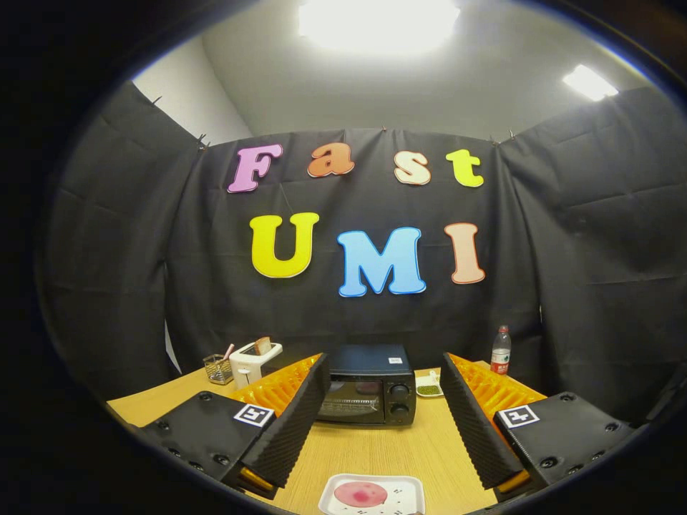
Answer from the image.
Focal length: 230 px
Which one's nearer, the white toaster near [254, 361] or the black toaster oven near [368, 393]?
Answer: the black toaster oven
Tell me how far into the scene the spot at [299, 350] sits, measured from the camera. Answer in centimeters.
Answer: 84.7 cm
The spot at [486, 205] is how far from the camera in centimeters?
Answer: 90.9 cm
